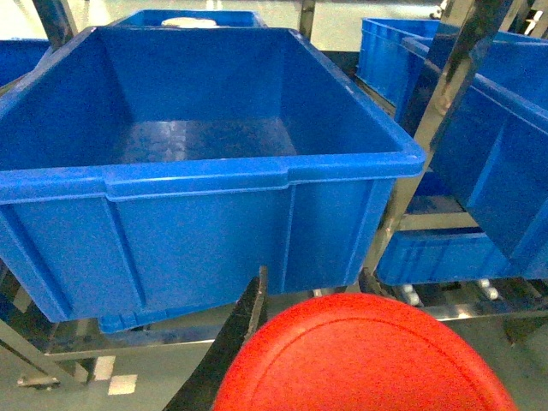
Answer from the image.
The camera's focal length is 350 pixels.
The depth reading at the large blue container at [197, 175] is 232mm.
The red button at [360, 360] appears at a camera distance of 70mm.
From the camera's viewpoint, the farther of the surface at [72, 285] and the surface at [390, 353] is the surface at [72, 285].
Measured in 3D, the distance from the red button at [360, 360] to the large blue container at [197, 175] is 187mm.
